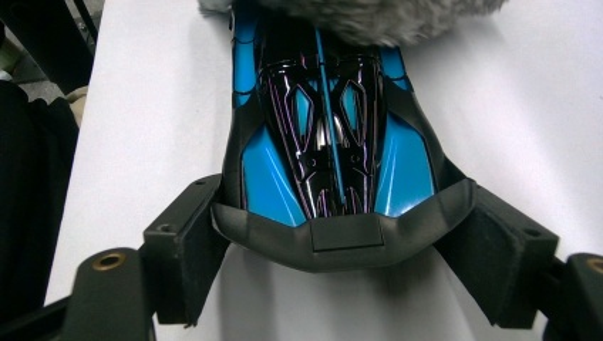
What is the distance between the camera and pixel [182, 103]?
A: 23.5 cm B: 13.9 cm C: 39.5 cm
B
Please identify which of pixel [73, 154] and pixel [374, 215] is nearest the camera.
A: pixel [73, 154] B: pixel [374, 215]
B
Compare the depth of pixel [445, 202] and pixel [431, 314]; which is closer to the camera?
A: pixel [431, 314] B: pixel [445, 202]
B
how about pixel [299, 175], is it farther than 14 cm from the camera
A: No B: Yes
A
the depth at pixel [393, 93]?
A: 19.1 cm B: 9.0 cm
B
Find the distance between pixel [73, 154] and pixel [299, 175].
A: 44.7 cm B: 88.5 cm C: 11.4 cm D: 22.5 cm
D
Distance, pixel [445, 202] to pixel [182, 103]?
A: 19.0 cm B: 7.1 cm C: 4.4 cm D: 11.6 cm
D
